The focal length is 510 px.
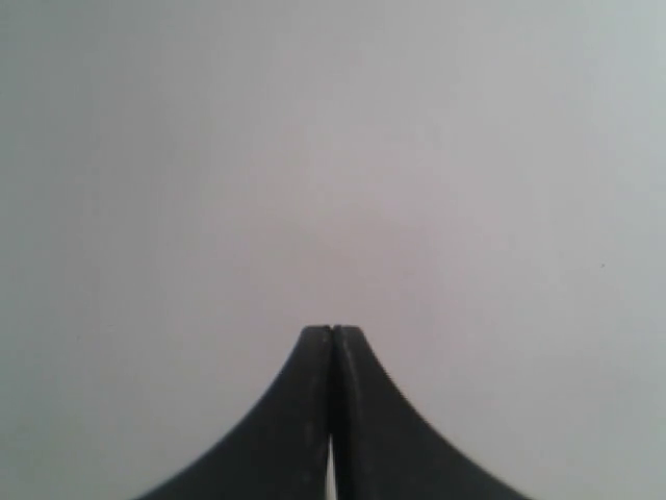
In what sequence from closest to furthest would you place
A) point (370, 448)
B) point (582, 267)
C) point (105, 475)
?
point (370, 448) < point (105, 475) < point (582, 267)

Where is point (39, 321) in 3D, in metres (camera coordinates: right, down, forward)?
(-0.373, 0.121, 0.662)

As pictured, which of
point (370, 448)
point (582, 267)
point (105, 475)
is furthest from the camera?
point (582, 267)

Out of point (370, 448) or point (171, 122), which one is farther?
point (171, 122)

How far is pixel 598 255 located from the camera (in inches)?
27.28

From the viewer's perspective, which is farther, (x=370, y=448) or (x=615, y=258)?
(x=615, y=258)

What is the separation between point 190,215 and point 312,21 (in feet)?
1.029

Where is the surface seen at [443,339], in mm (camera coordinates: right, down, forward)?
(149, 148, 678)

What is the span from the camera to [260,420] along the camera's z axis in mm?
80

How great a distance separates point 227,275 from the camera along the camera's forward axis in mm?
678

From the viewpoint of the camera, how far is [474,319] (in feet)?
2.240

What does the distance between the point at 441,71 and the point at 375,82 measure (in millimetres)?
93

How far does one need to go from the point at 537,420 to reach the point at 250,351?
0.381 meters

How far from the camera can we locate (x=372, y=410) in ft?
0.265

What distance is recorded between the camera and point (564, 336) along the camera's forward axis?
0.681 metres

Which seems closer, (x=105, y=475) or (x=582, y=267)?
(x=105, y=475)

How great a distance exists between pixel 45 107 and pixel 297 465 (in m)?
0.755

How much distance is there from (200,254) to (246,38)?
303 millimetres

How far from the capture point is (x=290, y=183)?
27.44 inches

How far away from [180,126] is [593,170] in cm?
56.5

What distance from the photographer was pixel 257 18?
2.324 feet

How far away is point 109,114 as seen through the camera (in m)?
0.695

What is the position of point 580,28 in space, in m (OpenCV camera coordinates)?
(0.341, -0.271, 0.708)
